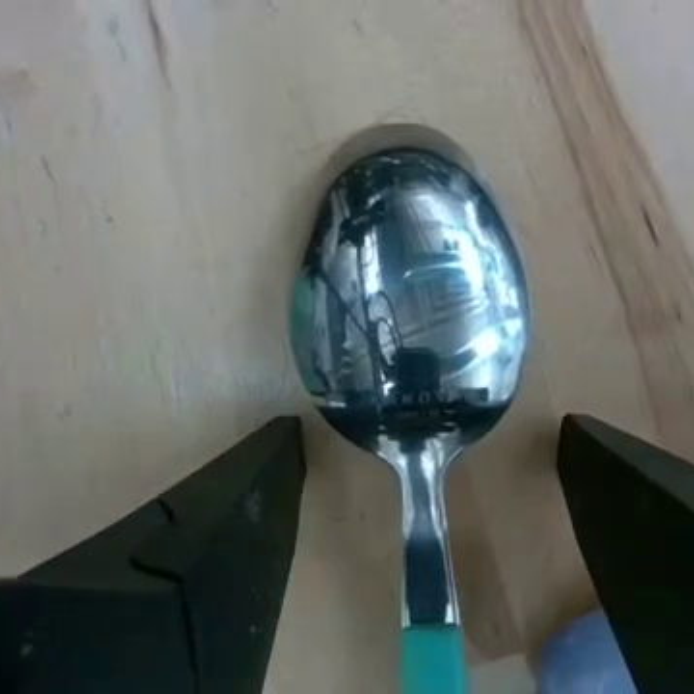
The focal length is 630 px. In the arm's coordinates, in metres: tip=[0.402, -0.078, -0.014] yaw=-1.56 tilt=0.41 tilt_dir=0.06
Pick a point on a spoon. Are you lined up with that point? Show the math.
Spoon: at (413, 338)
Going straight down, the gripper lands at: (444, 453)
Offset right in the picture ≈ -0.006 m
Offset up in the picture ≈ 0.019 m
Picture right, in the arm's axes = (cos(yaw), sin(yaw)) = (cos(-1.56), sin(-1.56)) = (0.011, -1.000)
Picture up, in the arm's axes = (-sin(yaw), cos(yaw)) = (1.000, 0.011)
Move = offset right * picture right + offset up * picture up = -0.006 * (0.011, -1.000) + 0.019 * (1.000, 0.011) = (0.019, 0.006) m
New position = tip + move = (0.402, -0.078) + (0.019, 0.006) = (0.421, -0.072) m
Distance to move = sqrt(0.019^2 + 0.006^2) = 0.01992 m
Lined up (within 0.02 m)? 0.01992 < 0.02, so yes
